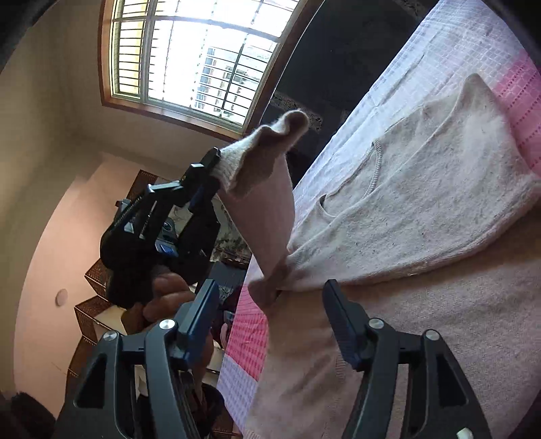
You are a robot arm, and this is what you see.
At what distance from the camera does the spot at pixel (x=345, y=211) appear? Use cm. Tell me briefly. About 26.1 cm from the camera.
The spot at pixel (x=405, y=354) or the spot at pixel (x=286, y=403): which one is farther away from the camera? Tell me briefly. I'd go with the spot at pixel (x=286, y=403).
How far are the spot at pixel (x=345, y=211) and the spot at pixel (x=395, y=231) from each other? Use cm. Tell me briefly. Just about 10.2 cm.
